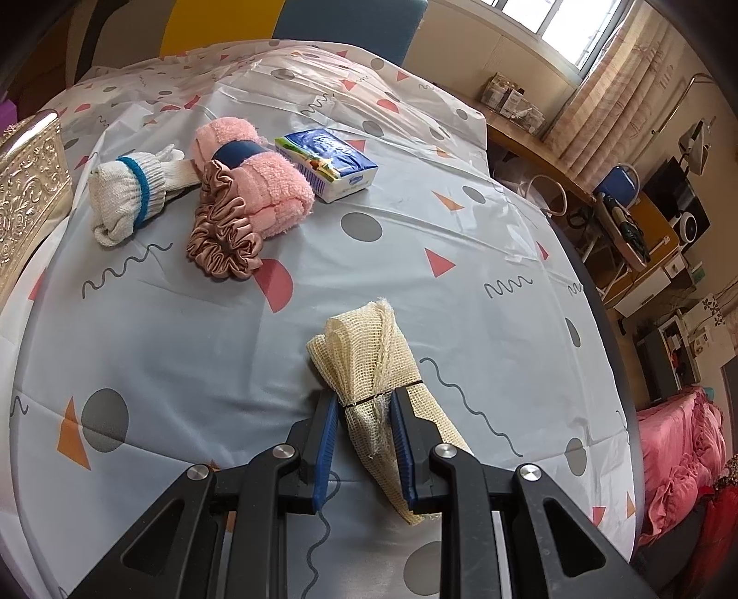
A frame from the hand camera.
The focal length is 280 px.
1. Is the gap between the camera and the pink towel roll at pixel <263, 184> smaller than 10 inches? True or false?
true
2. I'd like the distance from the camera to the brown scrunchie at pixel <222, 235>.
about 130 millimeters
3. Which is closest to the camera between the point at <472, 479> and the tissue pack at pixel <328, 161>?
the point at <472, 479>
